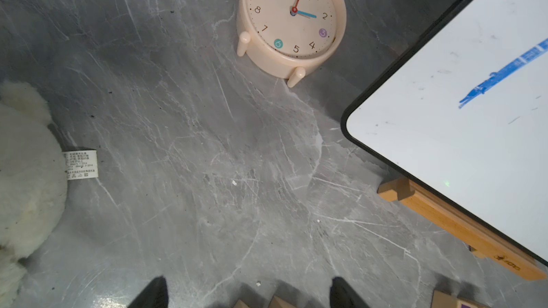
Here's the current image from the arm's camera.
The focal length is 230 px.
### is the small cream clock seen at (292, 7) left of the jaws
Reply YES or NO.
NO

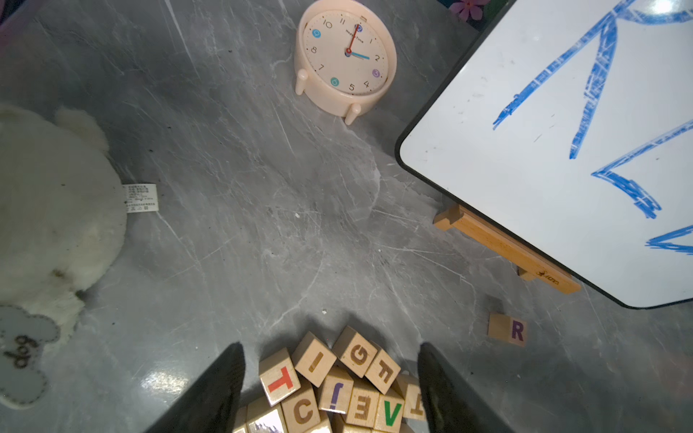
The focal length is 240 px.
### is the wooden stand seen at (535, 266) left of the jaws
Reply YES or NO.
NO

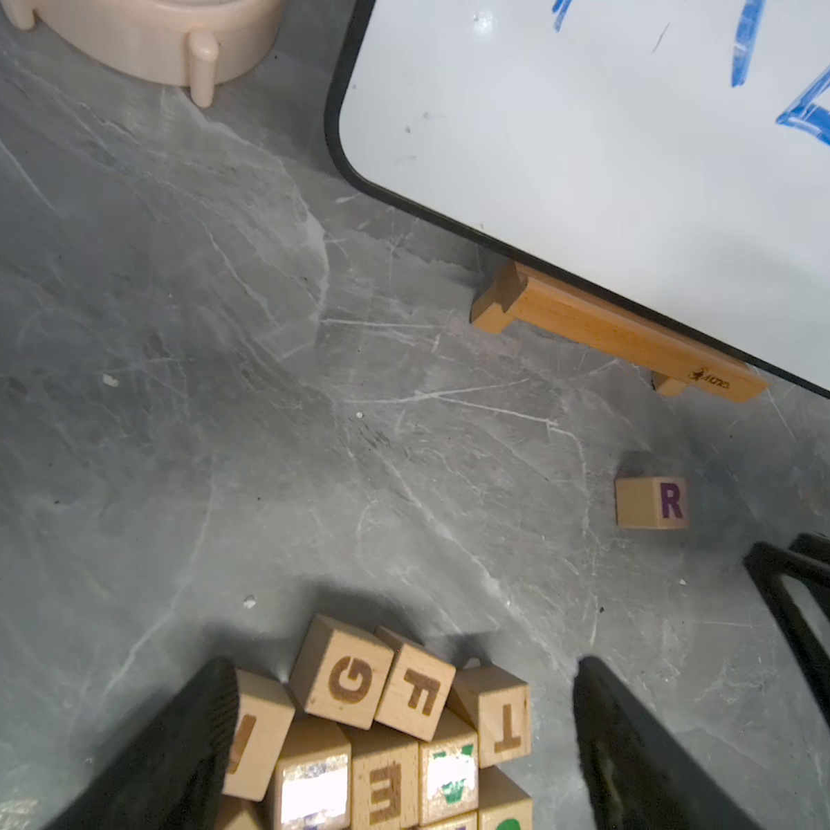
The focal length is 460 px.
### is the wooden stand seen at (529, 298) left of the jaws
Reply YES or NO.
NO

